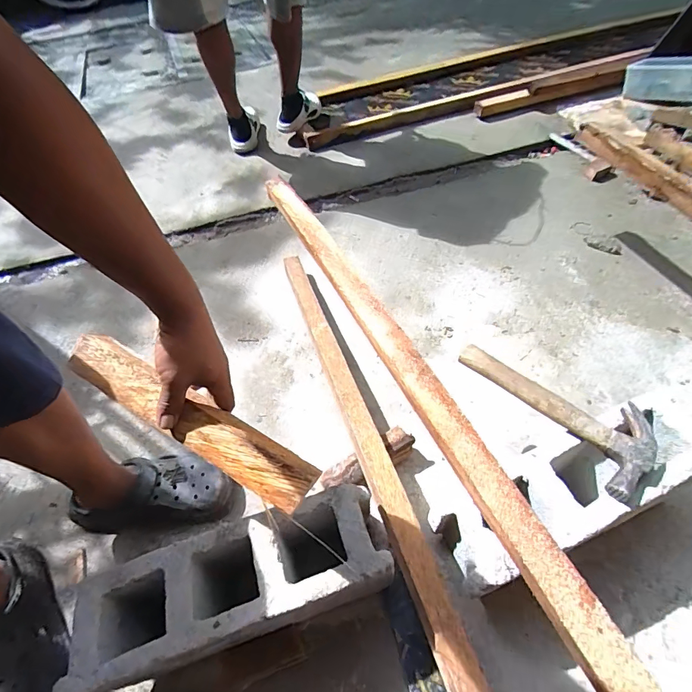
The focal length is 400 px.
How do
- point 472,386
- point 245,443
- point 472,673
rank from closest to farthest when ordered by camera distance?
point 245,443 → point 472,673 → point 472,386

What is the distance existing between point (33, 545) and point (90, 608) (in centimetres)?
32.5

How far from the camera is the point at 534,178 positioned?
1260 mm

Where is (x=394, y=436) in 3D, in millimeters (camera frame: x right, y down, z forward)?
(88, 163, 720)

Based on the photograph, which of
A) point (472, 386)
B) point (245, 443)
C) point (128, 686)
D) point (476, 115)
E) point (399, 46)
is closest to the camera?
point (245, 443)

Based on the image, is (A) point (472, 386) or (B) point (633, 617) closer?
(B) point (633, 617)

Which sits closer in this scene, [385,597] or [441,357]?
[385,597]

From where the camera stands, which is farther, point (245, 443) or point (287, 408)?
point (287, 408)

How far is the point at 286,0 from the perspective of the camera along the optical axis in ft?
3.756

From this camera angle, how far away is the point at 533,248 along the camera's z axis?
1073mm

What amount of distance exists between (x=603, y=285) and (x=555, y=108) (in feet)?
3.164

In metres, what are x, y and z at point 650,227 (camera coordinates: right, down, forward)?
(0.825, -0.320, 1.080)

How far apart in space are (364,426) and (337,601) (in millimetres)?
267

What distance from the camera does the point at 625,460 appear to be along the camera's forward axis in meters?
0.513

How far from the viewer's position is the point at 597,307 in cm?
94.3

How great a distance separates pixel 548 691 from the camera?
535mm

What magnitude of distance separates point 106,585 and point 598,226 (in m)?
1.327

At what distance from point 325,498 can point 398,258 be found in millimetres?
744

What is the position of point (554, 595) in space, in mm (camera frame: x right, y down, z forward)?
(219, 262, 418)

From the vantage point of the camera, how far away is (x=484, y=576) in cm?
47.5

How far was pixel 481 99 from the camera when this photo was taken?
1580 millimetres

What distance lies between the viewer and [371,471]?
2.081ft

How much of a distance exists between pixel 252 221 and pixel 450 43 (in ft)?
5.639
